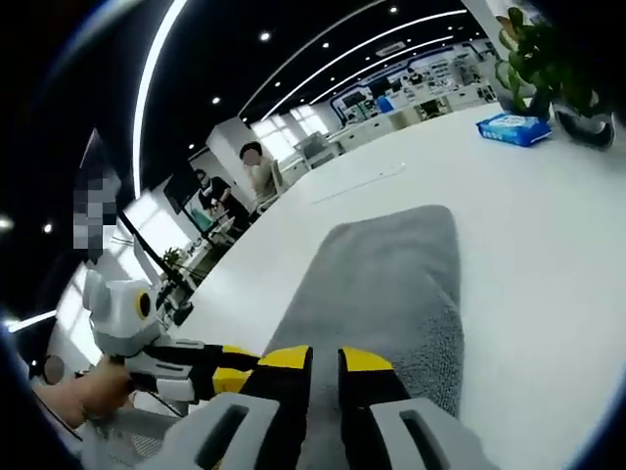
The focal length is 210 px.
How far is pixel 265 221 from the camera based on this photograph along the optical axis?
82.2 centimetres

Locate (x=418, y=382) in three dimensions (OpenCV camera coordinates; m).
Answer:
(0.056, 0.078, 0.092)

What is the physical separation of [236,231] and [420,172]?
2028mm

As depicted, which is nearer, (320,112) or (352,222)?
(352,222)

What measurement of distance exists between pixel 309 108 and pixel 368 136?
4.120m

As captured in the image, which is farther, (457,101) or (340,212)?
(457,101)

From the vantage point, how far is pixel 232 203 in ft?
7.237

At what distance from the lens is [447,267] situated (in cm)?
16.1

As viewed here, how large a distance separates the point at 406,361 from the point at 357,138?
2.680 metres

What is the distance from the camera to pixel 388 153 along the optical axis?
607mm

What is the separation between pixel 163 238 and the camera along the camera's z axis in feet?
9.712

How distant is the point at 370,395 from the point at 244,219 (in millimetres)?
2397

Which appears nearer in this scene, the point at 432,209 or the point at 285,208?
the point at 432,209

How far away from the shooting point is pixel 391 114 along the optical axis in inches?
85.11

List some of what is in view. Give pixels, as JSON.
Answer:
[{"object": "towel", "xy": [391, 284]}, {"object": "packet", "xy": [518, 127]}, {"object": "plant", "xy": [548, 59]}]

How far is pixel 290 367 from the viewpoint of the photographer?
79mm

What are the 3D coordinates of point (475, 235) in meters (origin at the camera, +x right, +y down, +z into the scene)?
(0.163, -0.014, 0.174)

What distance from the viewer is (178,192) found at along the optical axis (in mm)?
1478
